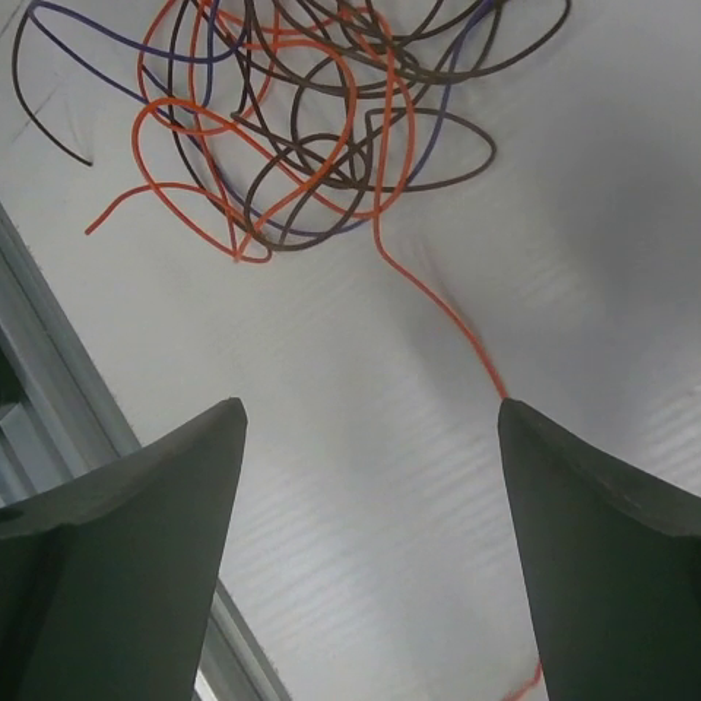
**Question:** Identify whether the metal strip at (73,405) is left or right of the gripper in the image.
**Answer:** left

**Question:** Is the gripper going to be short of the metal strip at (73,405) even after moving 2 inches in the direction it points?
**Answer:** yes

